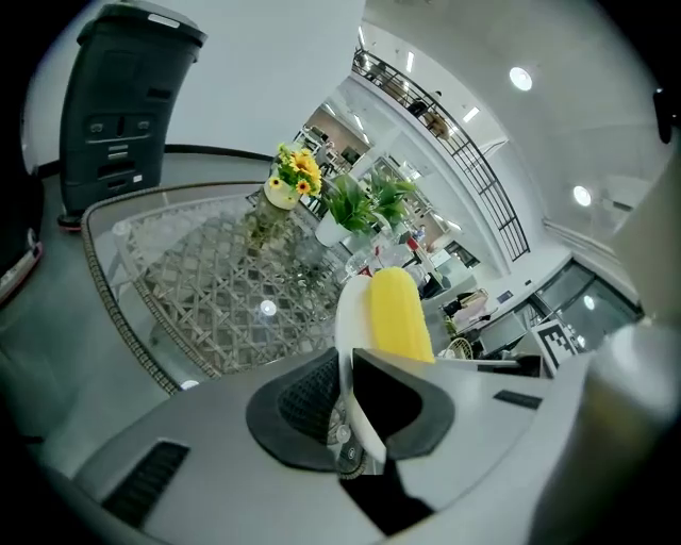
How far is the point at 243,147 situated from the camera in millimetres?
1689

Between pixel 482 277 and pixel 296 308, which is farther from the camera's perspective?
pixel 482 277

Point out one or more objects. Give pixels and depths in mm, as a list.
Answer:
- corn (398, 314): 136 mm
- plate (350, 314): 127 mm

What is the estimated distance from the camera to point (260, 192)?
0.449 meters

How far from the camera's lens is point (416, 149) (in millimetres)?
3561

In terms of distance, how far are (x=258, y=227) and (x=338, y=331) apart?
0.358 meters

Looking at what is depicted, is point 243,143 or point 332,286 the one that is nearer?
point 332,286

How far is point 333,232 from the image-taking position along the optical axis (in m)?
0.488

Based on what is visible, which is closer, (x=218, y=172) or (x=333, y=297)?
(x=333, y=297)

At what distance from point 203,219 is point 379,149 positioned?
16.213 ft

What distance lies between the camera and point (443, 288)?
6.703 ft

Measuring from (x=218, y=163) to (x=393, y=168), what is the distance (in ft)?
13.633

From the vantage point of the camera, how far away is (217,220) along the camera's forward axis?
279 millimetres

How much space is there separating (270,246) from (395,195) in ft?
1.148

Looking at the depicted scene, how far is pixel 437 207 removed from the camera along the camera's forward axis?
14.715 ft

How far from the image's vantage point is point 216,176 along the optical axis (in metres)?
1.286

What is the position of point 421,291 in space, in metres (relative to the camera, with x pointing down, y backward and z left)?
(0.281, -2.338, -1.214)

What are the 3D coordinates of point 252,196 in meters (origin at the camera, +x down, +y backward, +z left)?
(-0.225, -0.410, 0.265)
